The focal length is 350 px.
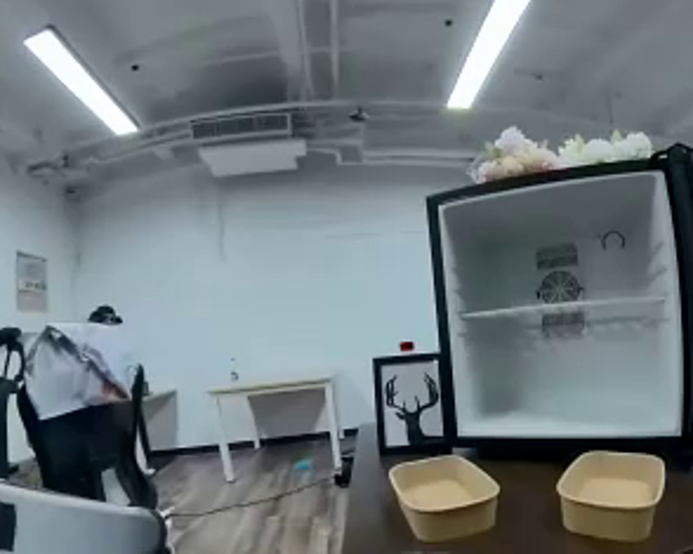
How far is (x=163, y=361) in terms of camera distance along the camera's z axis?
12.245ft

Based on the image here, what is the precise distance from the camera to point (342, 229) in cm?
402.8

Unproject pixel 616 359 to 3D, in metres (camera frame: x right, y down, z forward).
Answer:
(0.549, 0.143, 0.587)

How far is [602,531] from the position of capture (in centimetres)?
24.0

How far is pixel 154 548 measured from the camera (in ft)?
0.45

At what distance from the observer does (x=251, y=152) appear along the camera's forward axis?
3.61 meters

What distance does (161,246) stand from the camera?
3983 millimetres

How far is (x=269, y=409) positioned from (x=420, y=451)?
10.801 ft

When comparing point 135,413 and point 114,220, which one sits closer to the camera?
point 135,413

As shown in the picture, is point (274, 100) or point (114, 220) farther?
point (114, 220)

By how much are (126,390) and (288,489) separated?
5.474ft

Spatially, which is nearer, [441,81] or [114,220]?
[441,81]

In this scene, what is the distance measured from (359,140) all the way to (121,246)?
2803 mm

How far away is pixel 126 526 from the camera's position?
132mm

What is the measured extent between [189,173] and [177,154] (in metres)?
0.25

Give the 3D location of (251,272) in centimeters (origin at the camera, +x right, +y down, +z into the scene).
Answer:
(-100.7, -6.6, 392.4)

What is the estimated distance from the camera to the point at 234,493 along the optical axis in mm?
2332

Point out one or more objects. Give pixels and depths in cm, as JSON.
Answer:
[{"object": "fridge", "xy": [592, 335], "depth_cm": 62.9}, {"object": "containers", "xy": [611, 491], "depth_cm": 32.5}]
